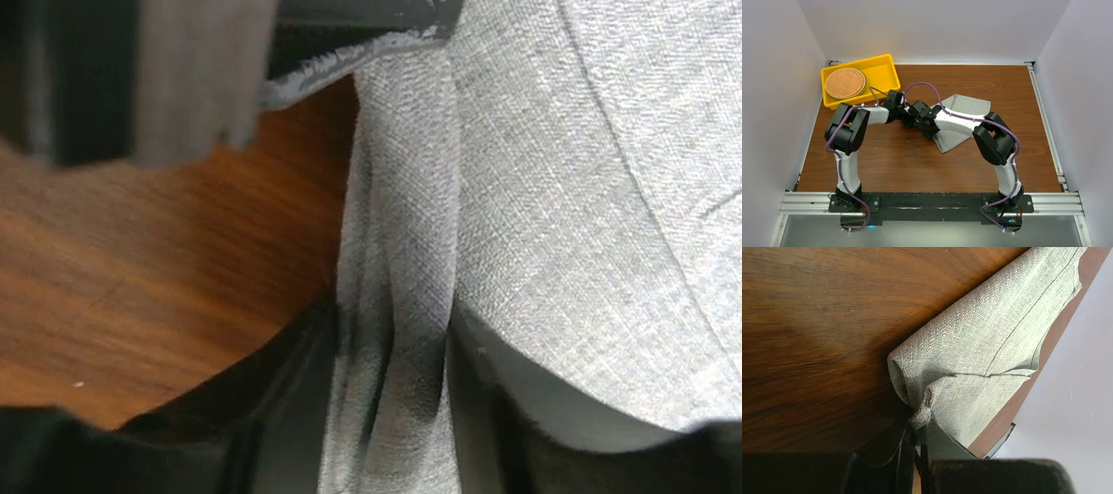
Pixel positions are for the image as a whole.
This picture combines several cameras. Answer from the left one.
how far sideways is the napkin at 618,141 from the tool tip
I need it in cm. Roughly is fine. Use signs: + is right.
+6
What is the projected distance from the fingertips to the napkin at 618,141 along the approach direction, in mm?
29
